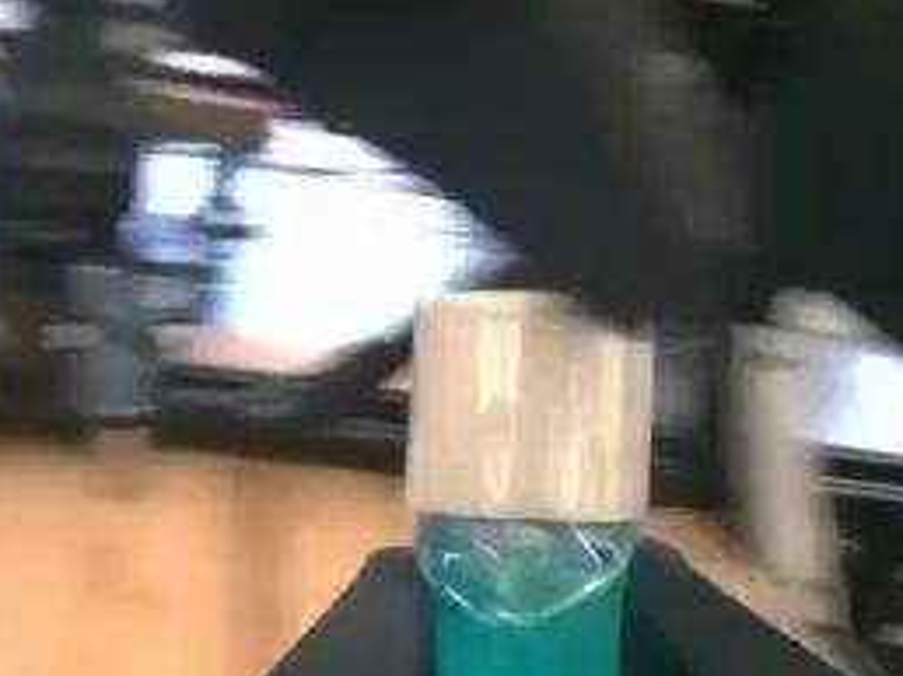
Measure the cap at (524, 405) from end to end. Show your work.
Physical size ≈ 2.0 cm
Opposite edges: (415, 398), (649, 413)
Size in the image = sqrt((649 - 415)^2 + (413 - 398)^2) = 234 px
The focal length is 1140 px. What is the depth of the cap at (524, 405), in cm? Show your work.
Depth = focal length * physical size / size in the image = 1140 * 2.0 / 234 = 9.7 cm
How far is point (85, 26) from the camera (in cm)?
47.5
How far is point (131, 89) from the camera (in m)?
0.488
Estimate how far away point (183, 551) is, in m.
0.471
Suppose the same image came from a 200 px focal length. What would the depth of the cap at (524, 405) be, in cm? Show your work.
Depth = focal length * physical size / size in the image = 200 * 2.0 / 234 = 1.7 cm
